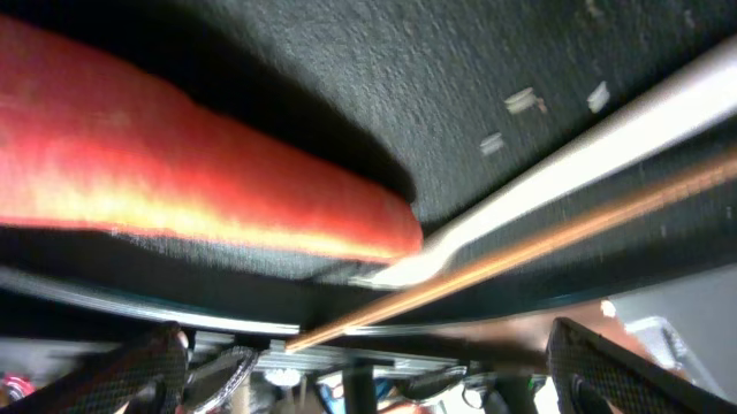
The range from the camera to pixel x=428, y=355 is 31.6 centimeters.
Pixel x=464, y=206 is more remote from the camera than pixel x=484, y=48 by 5.5 centimeters.
Measured from the camera, pixel x=627, y=196 is 14.5 centimeters away.
Pixel x=445, y=94 has a depth from the camera of 9.2 centimeters.
